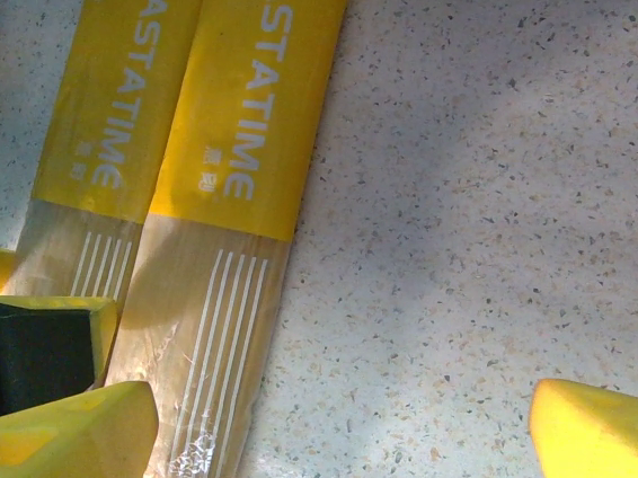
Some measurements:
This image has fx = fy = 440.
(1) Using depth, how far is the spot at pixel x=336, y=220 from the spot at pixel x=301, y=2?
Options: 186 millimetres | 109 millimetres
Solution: 109 millimetres
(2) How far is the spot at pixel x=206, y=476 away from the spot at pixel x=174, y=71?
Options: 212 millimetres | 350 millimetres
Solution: 212 millimetres
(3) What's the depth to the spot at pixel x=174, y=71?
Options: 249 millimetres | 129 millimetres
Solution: 249 millimetres
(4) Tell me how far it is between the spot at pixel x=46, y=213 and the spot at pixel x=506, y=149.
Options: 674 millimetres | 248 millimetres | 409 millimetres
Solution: 248 millimetres
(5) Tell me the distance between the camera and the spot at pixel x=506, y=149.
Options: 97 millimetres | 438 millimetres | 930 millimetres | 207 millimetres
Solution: 207 millimetres
